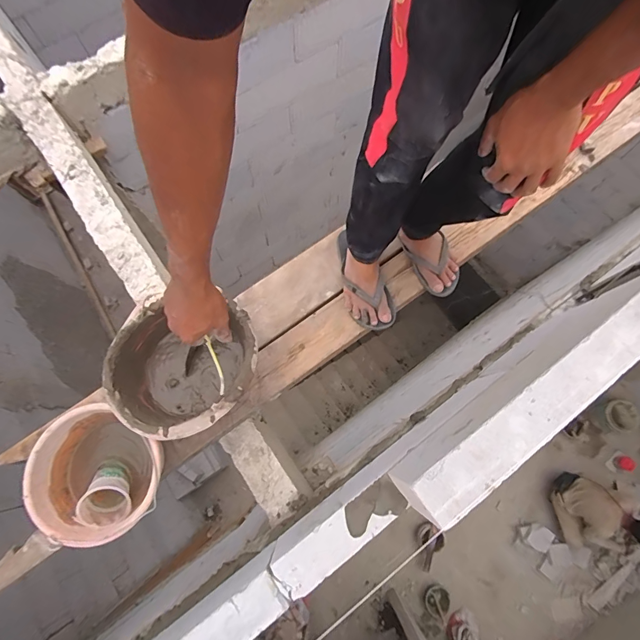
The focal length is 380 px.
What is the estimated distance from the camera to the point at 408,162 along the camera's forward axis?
1.933 ft

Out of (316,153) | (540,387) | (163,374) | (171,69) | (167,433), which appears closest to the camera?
(171,69)

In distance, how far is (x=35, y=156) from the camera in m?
1.422

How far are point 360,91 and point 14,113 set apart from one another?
5.838ft

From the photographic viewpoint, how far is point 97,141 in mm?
1482

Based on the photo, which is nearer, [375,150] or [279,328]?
[375,150]

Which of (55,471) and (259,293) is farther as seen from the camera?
(259,293)

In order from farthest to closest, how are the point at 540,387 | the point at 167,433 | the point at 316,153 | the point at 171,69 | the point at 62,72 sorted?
the point at 316,153
the point at 62,72
the point at 167,433
the point at 540,387
the point at 171,69

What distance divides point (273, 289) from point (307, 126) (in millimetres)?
1653

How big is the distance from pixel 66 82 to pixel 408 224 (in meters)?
1.306

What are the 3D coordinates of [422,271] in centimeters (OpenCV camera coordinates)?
(26.3, -12.5, 98.5)

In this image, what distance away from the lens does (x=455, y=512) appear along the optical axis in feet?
1.723

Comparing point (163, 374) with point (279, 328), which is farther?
point (279, 328)

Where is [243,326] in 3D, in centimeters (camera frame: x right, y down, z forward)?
(-15.5, 1.3, 77.7)

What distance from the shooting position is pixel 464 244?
1.036 metres

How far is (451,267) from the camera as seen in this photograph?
0.986m

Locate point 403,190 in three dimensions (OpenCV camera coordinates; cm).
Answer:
(14.3, -22.3, 65.9)

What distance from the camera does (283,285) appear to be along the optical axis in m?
1.009

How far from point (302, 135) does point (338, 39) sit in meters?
0.528

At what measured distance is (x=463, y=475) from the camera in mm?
542

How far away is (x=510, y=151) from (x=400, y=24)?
21.1 centimetres

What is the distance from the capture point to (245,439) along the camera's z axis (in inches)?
38.34

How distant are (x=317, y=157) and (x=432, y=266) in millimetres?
1828
